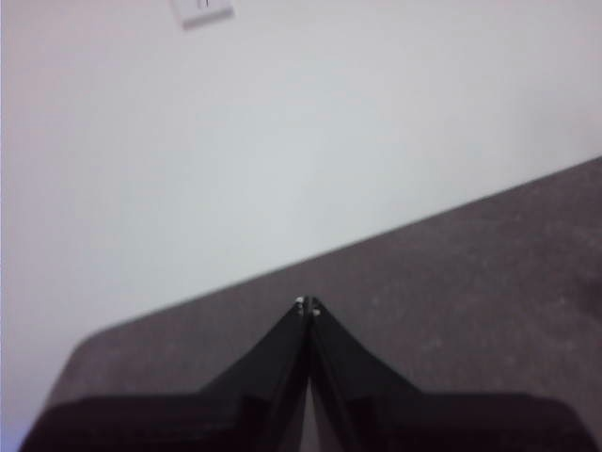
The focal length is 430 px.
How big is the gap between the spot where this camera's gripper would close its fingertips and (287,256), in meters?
0.72

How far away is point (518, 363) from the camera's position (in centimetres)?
48.3

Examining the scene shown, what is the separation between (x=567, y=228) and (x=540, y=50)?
1.157 ft

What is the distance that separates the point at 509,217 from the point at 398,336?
38.4cm

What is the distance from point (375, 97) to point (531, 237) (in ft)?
1.19

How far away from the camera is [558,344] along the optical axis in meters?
0.49

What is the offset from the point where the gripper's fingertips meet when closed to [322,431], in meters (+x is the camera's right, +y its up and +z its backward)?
(0.004, -0.023, 0.028)

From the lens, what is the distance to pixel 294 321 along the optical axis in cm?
11.3

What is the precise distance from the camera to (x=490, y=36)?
78.5 centimetres

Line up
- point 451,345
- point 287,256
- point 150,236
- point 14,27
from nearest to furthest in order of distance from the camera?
point 451,345 → point 14,27 → point 150,236 → point 287,256

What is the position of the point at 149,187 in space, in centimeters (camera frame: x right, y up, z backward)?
(-27.4, 6.7, -73.8)

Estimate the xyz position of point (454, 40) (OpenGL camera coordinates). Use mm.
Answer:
(264, 336, -773)

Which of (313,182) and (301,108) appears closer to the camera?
(301,108)

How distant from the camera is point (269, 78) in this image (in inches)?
28.42

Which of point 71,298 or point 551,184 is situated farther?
point 551,184

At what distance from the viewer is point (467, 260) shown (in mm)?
709

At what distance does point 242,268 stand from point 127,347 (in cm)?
24.1

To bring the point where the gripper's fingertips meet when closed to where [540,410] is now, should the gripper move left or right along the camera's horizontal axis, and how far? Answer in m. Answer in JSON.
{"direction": "right", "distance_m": 0.030}

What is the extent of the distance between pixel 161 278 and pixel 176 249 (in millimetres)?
67

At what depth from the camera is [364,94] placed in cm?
77.2

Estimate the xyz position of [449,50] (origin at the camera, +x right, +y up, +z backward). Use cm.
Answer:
(25.6, 31.9, -77.7)

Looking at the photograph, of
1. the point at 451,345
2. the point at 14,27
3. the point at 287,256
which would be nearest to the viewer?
the point at 451,345

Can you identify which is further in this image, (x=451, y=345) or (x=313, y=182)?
(x=313, y=182)

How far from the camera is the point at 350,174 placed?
82.2cm

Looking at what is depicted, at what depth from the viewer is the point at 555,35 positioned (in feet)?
2.66

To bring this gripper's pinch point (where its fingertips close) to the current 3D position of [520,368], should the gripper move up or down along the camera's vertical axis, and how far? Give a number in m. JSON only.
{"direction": "down", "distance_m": 0.130}

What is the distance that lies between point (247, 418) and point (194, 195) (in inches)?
28.91
